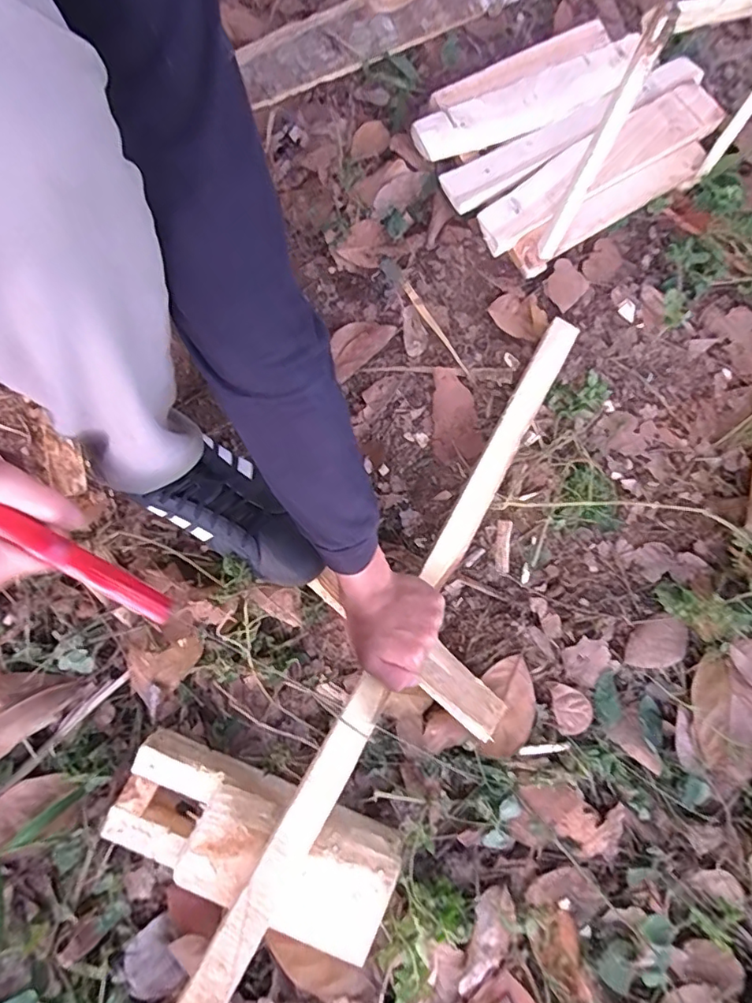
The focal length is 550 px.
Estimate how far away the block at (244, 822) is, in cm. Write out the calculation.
Opposite edges: (115, 802), (381, 922)
Physical size ≈ 27.6 cm
Size in pixels = √((381 - 115)² + (922 - 802)²) = 292 px
Distance = focal length · physical size / size in pixels = 550 · 27.6 / 292 = 52.0 cm
